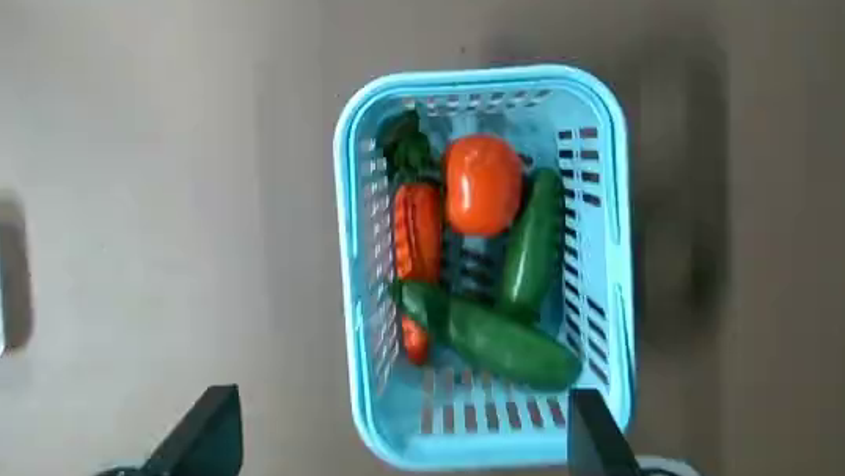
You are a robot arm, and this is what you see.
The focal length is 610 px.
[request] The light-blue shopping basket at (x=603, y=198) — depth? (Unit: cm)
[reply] roughly 43.3 cm
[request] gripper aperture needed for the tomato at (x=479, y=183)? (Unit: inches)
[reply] roughly 2.6 in
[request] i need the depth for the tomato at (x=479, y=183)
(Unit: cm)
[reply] roughly 48.5 cm
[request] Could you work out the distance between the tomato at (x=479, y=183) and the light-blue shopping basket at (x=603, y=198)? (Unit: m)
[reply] roughly 0.101 m
